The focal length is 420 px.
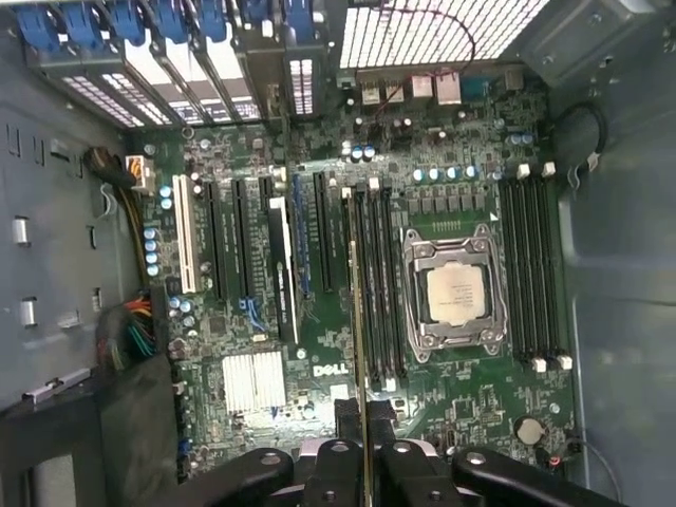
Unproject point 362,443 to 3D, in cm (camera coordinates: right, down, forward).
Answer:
(0.8, 5.7, 12.8)

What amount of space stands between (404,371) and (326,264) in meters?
0.099

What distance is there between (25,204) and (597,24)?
0.303m

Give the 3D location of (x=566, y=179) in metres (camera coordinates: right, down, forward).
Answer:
(0.177, -0.062, 0.321)

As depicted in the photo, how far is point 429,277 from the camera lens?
318mm

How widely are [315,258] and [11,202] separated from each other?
0.188 m

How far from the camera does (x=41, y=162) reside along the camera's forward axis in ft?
0.699

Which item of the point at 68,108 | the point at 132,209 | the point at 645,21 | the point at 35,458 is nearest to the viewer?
the point at 35,458

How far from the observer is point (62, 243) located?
0.740ft

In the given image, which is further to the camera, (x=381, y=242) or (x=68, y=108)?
(x=381, y=242)

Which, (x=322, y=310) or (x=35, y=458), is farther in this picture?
(x=322, y=310)

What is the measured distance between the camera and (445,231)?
0.326 m

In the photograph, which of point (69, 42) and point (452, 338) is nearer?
point (69, 42)

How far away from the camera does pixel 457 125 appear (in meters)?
0.327

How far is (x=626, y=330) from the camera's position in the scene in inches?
10.64

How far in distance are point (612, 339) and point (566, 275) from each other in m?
0.062

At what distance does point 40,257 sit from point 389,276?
221 mm

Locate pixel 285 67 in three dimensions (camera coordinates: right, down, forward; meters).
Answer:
(-0.029, -0.106, 0.231)

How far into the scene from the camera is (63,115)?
0.235m

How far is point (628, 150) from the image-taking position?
0.845 feet

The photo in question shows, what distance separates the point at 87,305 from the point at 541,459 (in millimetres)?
345

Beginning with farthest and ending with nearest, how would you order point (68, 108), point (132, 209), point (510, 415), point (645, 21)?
point (510, 415) > point (132, 209) > point (68, 108) > point (645, 21)

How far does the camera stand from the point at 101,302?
0.258 meters
